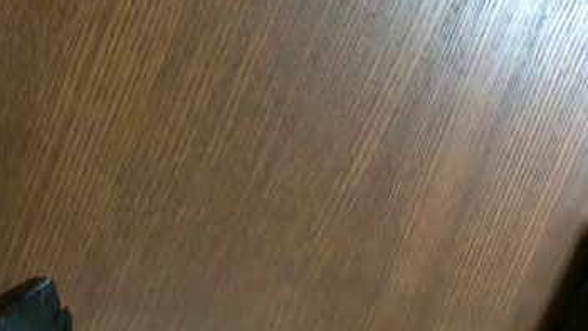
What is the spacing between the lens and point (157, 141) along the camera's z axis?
206mm

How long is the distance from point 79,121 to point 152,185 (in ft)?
0.116

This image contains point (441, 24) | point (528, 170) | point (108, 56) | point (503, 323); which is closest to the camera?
point (108, 56)

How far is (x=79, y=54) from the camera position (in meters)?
0.191

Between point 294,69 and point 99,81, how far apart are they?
2.80 inches

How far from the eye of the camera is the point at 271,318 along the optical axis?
240mm

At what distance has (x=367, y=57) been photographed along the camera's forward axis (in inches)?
8.43

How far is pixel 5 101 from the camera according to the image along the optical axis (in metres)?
0.190

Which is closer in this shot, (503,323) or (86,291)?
(86,291)

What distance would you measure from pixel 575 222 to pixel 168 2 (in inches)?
8.42

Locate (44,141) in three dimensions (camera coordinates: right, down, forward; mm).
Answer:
(-89, -9, 197)

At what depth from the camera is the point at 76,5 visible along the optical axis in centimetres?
18.5

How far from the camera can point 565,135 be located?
0.247 metres

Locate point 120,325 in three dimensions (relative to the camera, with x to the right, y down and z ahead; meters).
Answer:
(-0.068, 0.062, 0.226)

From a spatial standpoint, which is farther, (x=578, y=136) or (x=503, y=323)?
(x=503, y=323)

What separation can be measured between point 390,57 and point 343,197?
0.061 metres

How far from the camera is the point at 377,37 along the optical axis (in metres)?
0.212

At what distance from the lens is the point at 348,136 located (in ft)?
0.731

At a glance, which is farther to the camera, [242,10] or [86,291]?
[86,291]

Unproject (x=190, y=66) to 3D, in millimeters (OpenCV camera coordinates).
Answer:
(-38, -37, 200)

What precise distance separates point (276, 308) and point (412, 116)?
0.100 meters

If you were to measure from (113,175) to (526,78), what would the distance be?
177 mm

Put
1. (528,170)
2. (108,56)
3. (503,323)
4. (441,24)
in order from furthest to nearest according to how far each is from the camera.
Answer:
(503,323) > (528,170) > (441,24) > (108,56)
